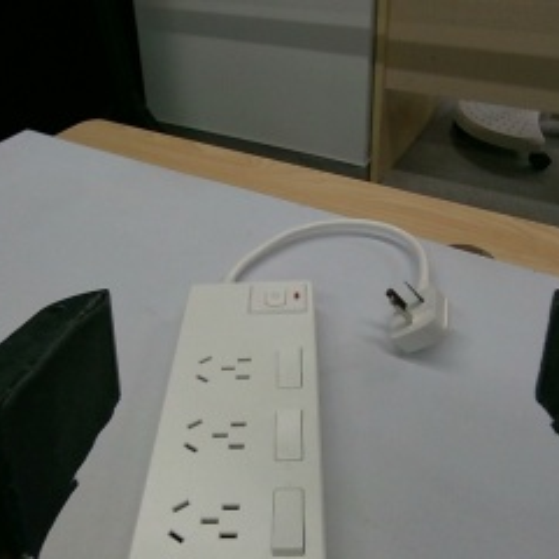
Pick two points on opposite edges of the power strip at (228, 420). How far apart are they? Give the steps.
Real size ~ 8.2 cm
Edges: (161, 420), (317, 420)
Size in the image = 317 - 161 = 156 px
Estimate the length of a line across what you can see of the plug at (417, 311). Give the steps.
Real size ~ 3.6 cm
Edges: (416, 289), (420, 347)
Size in the image = sqrt((420 - 416)**2 + (347 - 289)**2) = 58 px
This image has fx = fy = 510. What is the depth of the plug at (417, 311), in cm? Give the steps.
Distance from the camera = focal length * real size / size in the image = 510 * 3.6 / 58 = 31.7 cm
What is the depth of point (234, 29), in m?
1.561
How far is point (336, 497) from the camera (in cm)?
25.5
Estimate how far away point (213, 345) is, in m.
0.307
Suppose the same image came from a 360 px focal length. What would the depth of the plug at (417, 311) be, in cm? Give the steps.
Distance from the camera = focal length * real size / size in the image = 360 * 3.6 / 58 = 22.3 cm
